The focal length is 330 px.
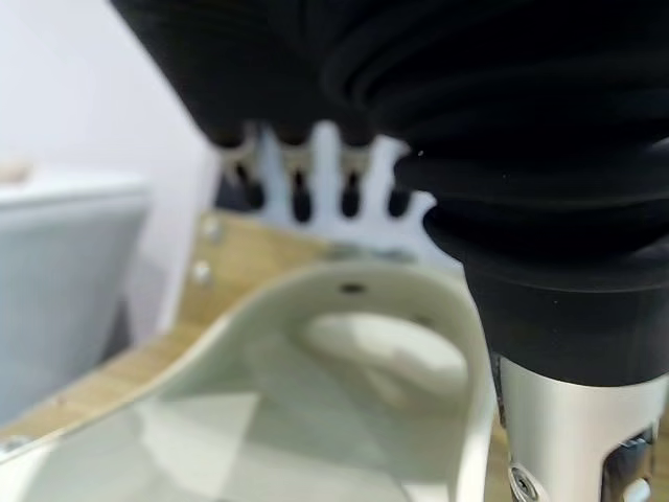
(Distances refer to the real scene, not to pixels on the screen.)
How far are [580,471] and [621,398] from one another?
0.019 m

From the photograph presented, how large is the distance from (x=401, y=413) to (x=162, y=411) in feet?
0.322

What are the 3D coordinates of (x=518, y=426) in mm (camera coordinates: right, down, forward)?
(39, 34, 72)

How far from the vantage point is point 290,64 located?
7.7 cm

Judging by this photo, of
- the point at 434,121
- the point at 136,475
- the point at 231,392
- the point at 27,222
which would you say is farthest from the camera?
the point at 27,222

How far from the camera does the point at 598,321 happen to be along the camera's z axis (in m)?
0.056

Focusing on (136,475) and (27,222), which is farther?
(27,222)

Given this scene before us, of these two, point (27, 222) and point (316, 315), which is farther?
point (27, 222)

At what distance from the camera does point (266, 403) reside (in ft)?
0.440

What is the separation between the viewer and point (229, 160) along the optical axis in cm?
12.9

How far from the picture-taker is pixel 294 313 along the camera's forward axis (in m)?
0.166

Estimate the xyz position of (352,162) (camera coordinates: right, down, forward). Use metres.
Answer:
(0.005, -0.046, 0.139)

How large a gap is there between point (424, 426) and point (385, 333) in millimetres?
49

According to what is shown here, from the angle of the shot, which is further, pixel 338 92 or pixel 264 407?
pixel 264 407

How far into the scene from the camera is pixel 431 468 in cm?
12.7

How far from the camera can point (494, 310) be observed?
0.219ft

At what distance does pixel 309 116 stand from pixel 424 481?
0.433ft

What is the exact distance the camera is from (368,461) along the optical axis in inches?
4.79

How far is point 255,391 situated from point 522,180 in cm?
12.6

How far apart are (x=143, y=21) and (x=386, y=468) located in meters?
0.147

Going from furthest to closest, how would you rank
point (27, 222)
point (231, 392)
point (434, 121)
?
point (27, 222) > point (231, 392) > point (434, 121)

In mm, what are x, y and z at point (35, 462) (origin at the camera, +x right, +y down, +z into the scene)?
(-89, 56, 94)

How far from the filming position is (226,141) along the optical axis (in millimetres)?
109
